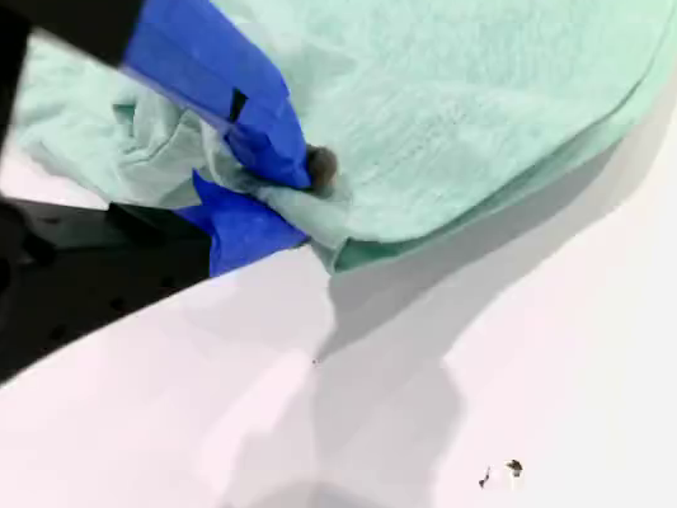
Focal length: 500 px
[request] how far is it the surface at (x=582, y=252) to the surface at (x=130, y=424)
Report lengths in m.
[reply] 0.147
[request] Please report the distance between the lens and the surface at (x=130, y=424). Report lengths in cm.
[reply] 16.4
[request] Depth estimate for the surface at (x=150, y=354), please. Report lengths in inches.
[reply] 6.8
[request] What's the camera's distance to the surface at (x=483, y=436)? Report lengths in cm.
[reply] 11.7
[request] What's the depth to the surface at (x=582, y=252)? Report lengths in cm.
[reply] 12.4
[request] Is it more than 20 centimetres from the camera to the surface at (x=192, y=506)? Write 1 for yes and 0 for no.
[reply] 0
